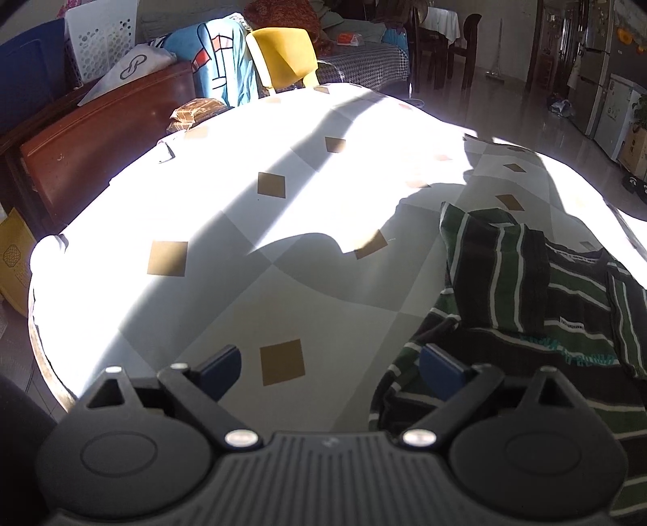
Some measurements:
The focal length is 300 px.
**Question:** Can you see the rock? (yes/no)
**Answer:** no

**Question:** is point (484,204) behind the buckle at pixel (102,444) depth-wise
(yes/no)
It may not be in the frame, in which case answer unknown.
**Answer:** unknown

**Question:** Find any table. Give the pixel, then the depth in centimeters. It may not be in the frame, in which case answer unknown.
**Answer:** (242,243), 35.3 cm

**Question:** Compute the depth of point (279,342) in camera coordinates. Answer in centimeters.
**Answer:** approximately 30.6 cm

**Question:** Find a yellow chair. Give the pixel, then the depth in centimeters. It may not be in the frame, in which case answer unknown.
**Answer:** (283,57), 63.0 cm

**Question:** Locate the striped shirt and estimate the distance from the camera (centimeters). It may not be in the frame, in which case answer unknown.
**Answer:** (525,291), 26.9 cm

